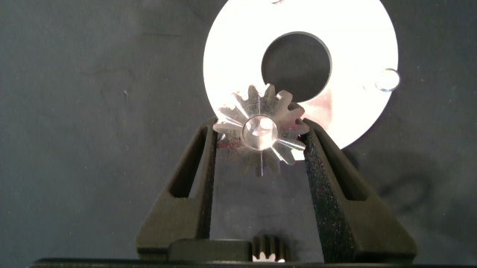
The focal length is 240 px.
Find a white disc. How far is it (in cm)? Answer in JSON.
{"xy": [348, 23], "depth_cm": 16.5}
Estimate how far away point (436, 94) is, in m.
0.17
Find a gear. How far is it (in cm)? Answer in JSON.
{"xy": [261, 127], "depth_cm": 10.7}
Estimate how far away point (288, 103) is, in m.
0.11
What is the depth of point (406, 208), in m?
0.19
